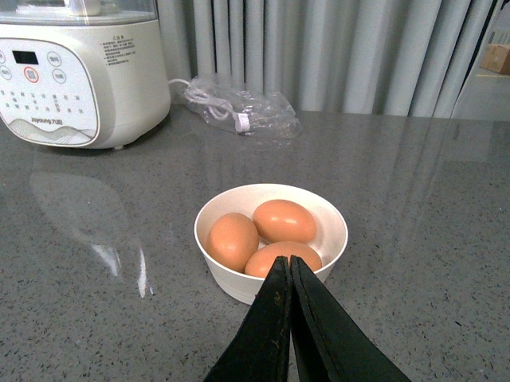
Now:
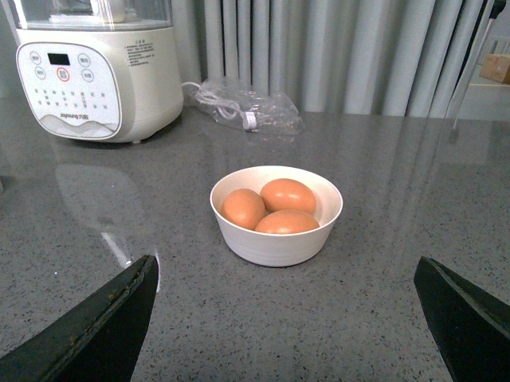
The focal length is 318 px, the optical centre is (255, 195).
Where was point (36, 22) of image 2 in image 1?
[0, 14]
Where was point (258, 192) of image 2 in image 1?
[250, 216]
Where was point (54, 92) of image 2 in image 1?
[23, 94]
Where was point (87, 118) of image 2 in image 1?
[61, 124]
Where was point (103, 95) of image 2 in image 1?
[77, 97]
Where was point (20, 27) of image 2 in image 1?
out of view
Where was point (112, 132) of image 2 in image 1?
[90, 138]
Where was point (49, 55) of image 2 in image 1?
[14, 53]
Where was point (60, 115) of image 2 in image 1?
[31, 120]
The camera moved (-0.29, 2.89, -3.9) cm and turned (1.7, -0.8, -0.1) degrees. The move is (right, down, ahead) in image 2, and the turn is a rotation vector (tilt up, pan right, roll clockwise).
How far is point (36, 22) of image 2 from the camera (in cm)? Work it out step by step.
Same point in image 1: (0, 14)
Lens distortion: small
Without the rotation = (0, 14) rotated by (-1.7, 0.8, 0.1) degrees = (12, 28)
Disparity in x = 12 - 36 = -24 px
Pixels from centre = 12 - 255 = -243 px
Depth = (focal length · move right - pixels from centre · move ahead) / disparity = (318 · (-0.29) - (-243) · (-3.9)) / (-24) = (-92.22 - 947.7) / (-24) = -1039.92 / (-24) = 43.3 cm
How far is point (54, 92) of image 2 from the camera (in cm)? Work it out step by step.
Same point in image 1: (23, 94)
Lens distortion: small
Without the rotation = (23, 94) rotated by (-1.7, 0.8, 0.1) degrees = (32, 105)
Disparity in x = 32 - 54 = -22 px
Pixels from centre = 32 - 255 = -223 px
Depth = (focal length · move right - pixels from centre · move ahead) / disparity = (318 · (-0.29) - (-223) · (-3.9)) / (-22) = (-92.22 - 869.7) / (-22) = -961.92 / (-22) = 43.7 cm
